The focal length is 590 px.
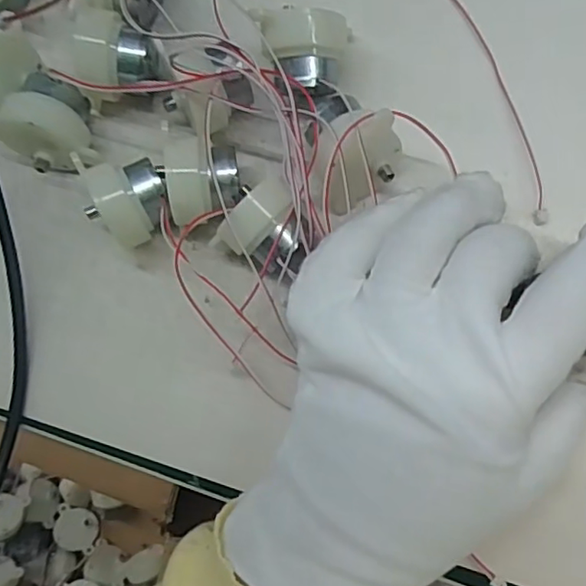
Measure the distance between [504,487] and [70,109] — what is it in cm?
21.4

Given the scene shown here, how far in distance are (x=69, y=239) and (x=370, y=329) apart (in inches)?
5.96

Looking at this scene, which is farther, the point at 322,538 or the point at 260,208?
the point at 260,208

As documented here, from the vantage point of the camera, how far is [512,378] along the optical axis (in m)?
0.17

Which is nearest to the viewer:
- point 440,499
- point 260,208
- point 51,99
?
point 440,499

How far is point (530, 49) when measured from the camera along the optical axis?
227mm

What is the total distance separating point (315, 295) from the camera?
19.0 centimetres

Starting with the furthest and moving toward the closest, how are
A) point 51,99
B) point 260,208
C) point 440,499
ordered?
point 51,99 > point 260,208 > point 440,499

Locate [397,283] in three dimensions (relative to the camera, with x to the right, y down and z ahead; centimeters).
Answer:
(3.3, -0.3, 18.3)

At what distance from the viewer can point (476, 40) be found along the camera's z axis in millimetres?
232

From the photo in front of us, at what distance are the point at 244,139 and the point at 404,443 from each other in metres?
0.15

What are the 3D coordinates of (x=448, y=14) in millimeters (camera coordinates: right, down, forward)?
(62, -109, 237)

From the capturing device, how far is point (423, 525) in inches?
6.62

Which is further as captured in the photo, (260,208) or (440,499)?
(260,208)

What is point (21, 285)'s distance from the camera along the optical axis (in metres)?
0.26

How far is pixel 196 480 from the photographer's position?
0.783ft

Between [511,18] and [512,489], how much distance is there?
177mm

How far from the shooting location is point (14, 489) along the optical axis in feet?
1.56

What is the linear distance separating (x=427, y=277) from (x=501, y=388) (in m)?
0.04

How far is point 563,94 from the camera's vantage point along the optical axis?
0.22 m

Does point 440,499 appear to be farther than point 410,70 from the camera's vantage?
No

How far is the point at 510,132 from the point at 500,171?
1.5 centimetres

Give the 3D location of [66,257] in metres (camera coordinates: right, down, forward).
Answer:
(-0.096, -0.014, 0.269)
